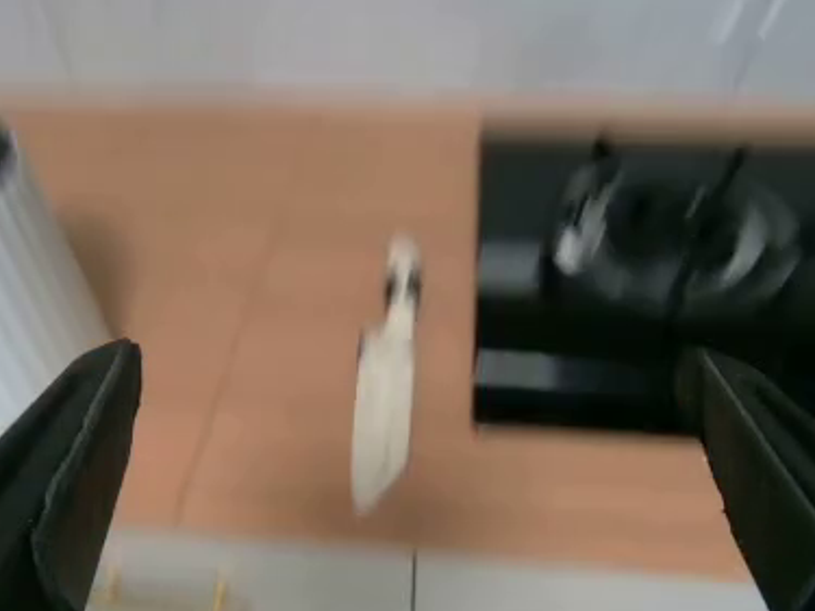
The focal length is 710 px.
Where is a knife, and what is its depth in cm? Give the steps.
Location: (383, 394)
Edge pixels: (356, 372), (415, 377)
Apparent span = √((415 − 356)² + (377 − 372)²) = 59 px
Actual span ≈ 4.5 cm
Depth = focal length × actual span ÷ apparent span = 710 × 4.5 ÷ 59 = 54.2 cm
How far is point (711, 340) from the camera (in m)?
0.569
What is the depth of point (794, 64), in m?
0.801
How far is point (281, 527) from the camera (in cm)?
47.6
